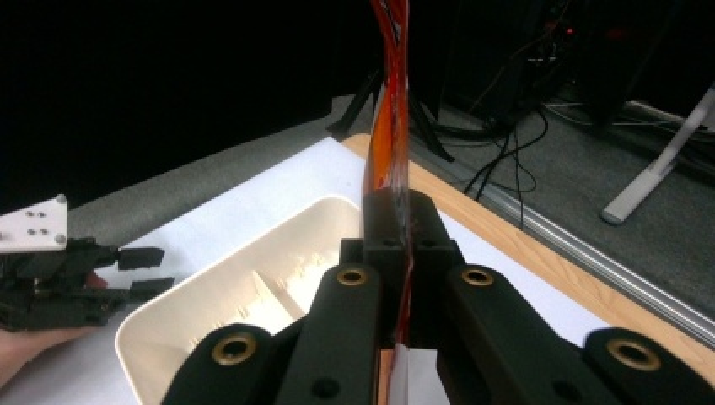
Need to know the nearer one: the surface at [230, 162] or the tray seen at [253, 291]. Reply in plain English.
Between the surface at [230, 162] and the tray seen at [253, 291], the one that comes first in depth is the tray seen at [253, 291].

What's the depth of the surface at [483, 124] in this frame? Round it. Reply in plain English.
The camera is separated from the surface at [483, 124] by 1.7 meters.

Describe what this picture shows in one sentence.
A black gripper holds a shiny red and orange plastic package above a table with a cream-coloured tray on a white surface, while another black gripper and part of a person's hand or arm are visible at the left.

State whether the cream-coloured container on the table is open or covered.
It is open at the top.

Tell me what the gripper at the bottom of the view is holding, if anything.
It is holding a thin, shiny red and orange item that looks like a plastic package or wrapper.

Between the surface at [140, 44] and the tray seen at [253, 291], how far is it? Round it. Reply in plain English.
The 3D distance between the tray seen at [253, 291] and the surface at [140, 44] comes to 1.0 meters.

